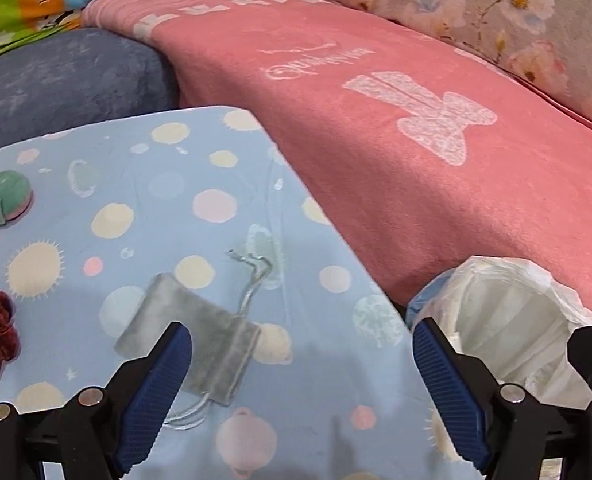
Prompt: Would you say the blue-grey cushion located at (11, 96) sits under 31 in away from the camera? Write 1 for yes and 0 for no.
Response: 1

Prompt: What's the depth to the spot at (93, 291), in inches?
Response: 10.3 in

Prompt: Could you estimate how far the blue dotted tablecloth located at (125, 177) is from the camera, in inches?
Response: 13.9 in

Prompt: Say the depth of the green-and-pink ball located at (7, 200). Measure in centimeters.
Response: 26.9 cm

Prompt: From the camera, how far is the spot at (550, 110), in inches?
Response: 26.2 in

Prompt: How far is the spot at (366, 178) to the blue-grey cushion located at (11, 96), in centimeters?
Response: 66.1 cm

